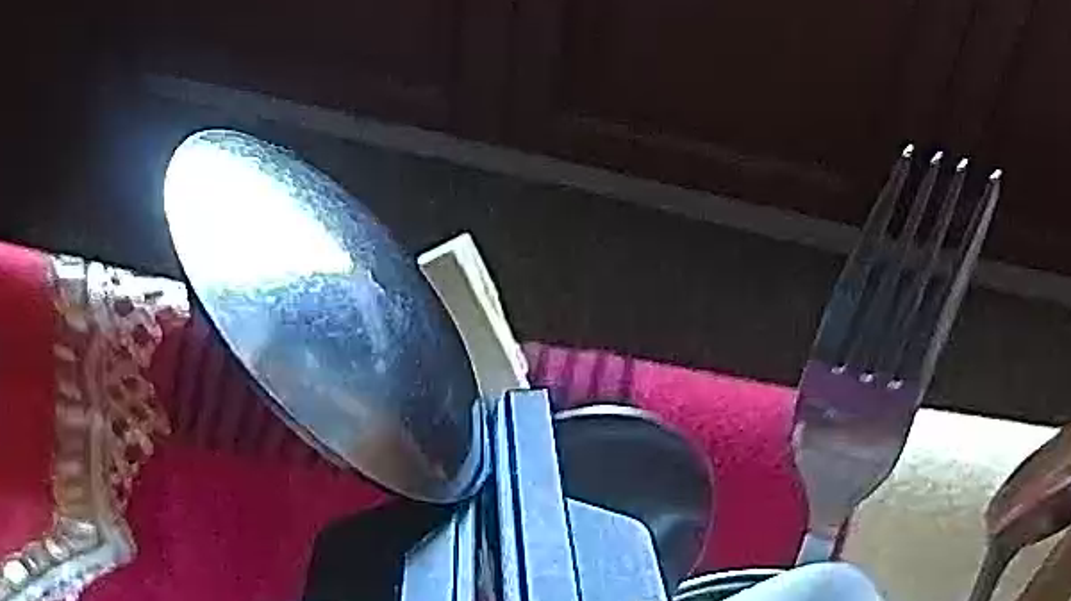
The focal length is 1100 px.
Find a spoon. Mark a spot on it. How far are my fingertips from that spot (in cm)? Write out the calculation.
Where the fingertips would meet: pixel (468, 453), depth ≈ 13.1 cm
Spoon: pixel (316, 318), depth ≈ 9.4 cm
Ahead = object depth - fingertip depth = 9.4 - 13.1 = -3.7 cm
Right of the fingertips ≈ -1.3 cm
Down from the fingertips ≈ -2.2 cm
Distance = √(ahead² + right² + down²) = √((-3.7)² + (-1.3)² + (-2.2)²) = 4.5 cm
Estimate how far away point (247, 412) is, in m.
0.307
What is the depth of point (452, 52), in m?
1.075
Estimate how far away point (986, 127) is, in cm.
96.2
